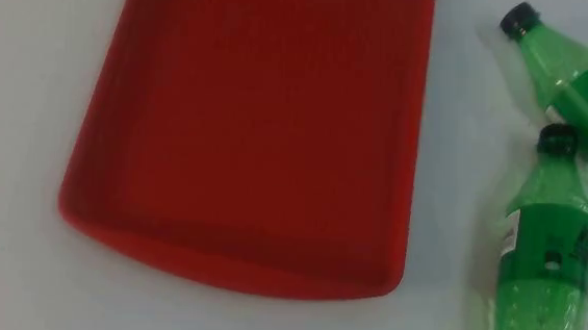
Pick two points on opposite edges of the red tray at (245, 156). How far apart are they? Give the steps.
True size ~ 25.8 cm
Opposite edges: (91, 103), (416, 140)
Apparent size = sqrt((416 - 91)**2 + (140 - 103)**2) = 327 px
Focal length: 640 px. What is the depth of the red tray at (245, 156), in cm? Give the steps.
Distance = focal length * true size / apparent size = 640 * 25.8 / 327 = 50.5 cm
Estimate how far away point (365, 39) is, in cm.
55.9
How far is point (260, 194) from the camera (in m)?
0.49
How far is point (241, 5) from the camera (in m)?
0.55
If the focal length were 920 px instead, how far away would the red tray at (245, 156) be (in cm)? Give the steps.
Distance = focal length * true size / apparent size = 920 * 25.8 / 327 = 72.6 cm
